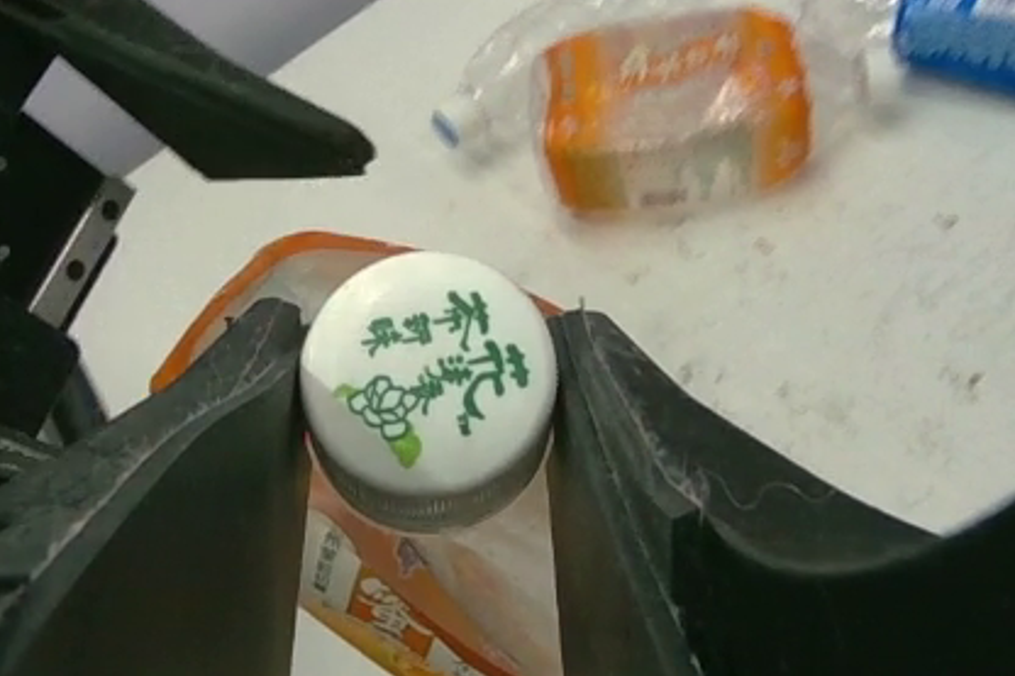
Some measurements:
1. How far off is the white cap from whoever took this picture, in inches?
About 5 inches
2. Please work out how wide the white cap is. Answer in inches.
About 1 inch
